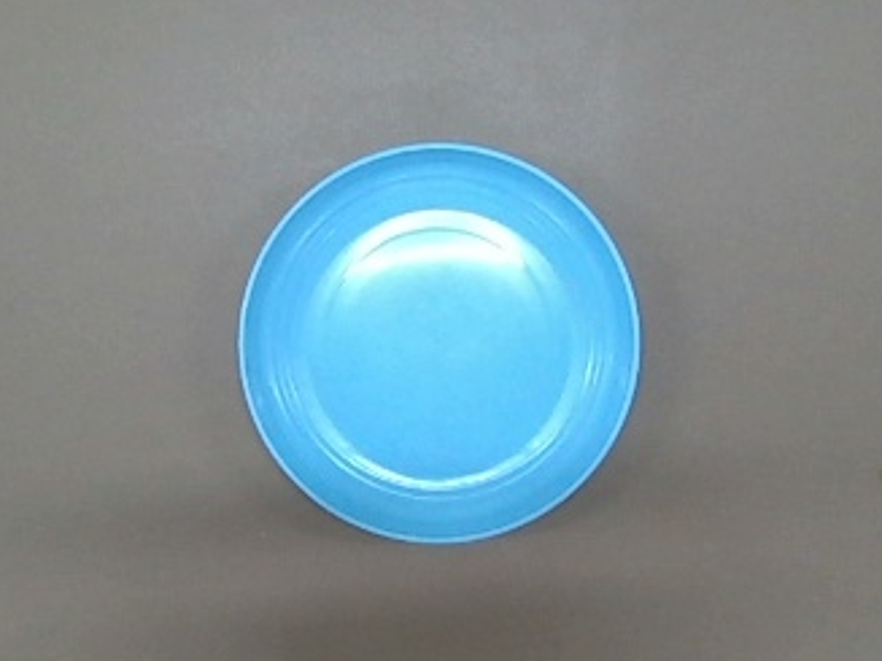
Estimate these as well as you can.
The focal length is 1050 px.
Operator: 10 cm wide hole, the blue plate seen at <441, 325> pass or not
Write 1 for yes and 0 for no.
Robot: 0
